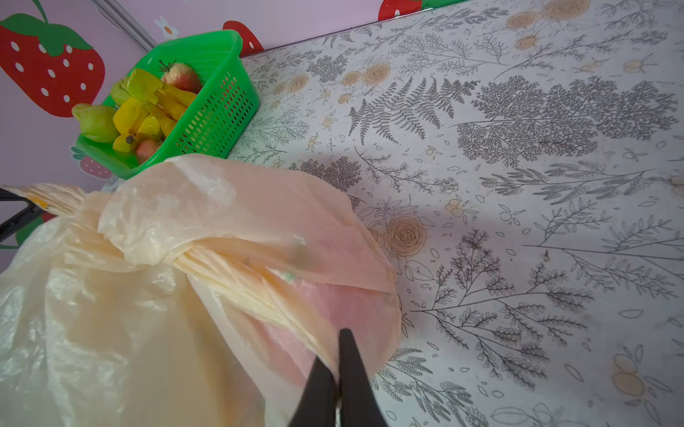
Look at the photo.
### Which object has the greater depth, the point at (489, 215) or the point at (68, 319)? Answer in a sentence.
The point at (489, 215) is more distant.

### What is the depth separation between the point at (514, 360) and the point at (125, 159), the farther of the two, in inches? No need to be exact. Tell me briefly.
Approximately 10 in.

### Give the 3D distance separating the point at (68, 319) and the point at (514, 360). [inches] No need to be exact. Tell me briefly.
~10 in

